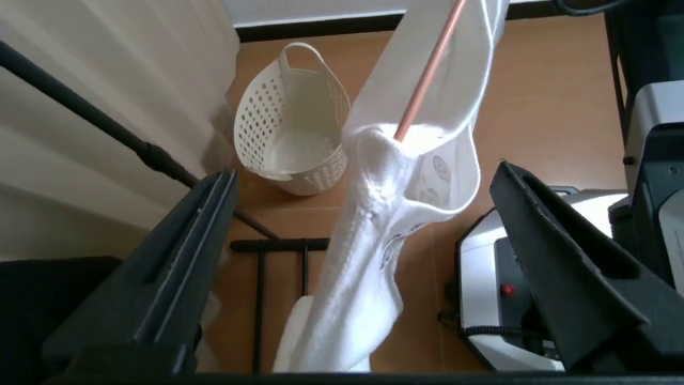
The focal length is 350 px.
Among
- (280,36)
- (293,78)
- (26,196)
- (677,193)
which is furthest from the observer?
(280,36)

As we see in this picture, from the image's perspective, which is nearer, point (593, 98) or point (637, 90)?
point (637, 90)

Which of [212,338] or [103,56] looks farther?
[212,338]

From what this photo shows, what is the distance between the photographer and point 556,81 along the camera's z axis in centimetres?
132.3

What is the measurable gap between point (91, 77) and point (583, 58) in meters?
1.609

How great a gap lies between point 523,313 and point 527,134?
2.262 feet

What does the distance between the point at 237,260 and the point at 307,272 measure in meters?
0.284

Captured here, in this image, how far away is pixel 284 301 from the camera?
1239 millimetres

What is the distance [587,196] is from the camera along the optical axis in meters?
0.969

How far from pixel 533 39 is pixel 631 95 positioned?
1.223 metres

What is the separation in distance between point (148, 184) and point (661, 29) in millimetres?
995

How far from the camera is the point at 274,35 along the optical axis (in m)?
1.628

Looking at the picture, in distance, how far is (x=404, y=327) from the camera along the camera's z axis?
1.156 metres

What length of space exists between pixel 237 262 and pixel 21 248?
0.770 metres

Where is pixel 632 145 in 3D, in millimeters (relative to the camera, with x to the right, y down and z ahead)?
(337, -55, 394)

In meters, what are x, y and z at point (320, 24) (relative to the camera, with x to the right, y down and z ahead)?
(-0.087, -0.767, 1.558)

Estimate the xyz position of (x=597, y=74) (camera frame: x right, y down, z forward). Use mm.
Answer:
(984, -455, 1304)

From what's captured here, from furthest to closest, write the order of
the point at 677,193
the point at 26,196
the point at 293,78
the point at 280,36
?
the point at 280,36 → the point at 293,78 → the point at 26,196 → the point at 677,193

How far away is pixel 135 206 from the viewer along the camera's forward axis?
0.842 meters

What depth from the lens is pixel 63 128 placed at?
61.1 centimetres

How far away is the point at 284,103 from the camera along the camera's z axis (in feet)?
4.282

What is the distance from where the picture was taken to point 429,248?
1225mm

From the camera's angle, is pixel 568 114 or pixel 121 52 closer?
pixel 121 52
